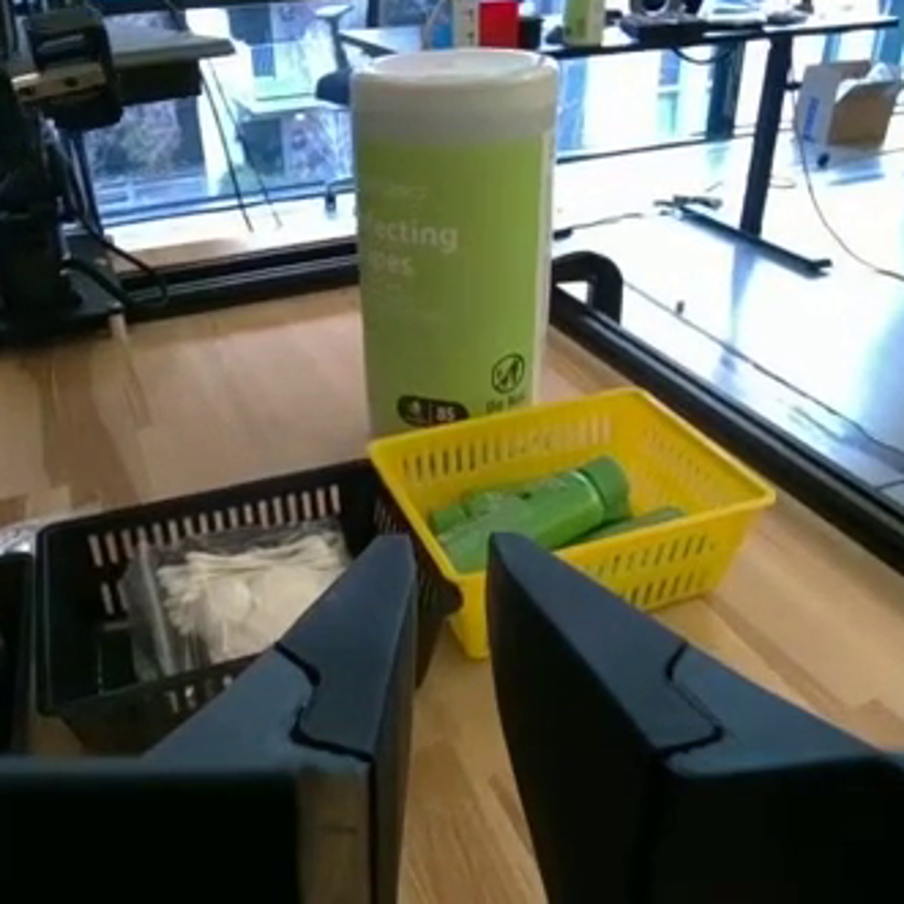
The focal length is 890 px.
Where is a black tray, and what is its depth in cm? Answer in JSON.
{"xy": [121, 711], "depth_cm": 30.4}
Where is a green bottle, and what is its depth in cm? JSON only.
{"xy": [569, 503], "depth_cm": 39.4}
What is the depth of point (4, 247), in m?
0.670
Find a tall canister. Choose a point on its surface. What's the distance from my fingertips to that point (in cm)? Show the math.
Where the fingertips would meet: at (463, 566), depth ≈ 10.9 cm
Tall canister: at (454, 107), depth ≈ 41.2 cm
Forward = object depth - fingertip depth = 41.2 - 10.9 = 30.3 cm
Right of the fingertips ≈ 2.6 cm
Down from the fingertips ≈ -16.1 cm
Straight-line distance = √(forward² + right² + down²) = √(30.3² + 2.6² + (-16.1)²) = 34.4 cm
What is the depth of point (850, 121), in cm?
419.6
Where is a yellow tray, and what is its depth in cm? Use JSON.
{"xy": [662, 563], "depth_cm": 37.9}
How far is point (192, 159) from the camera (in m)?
3.432
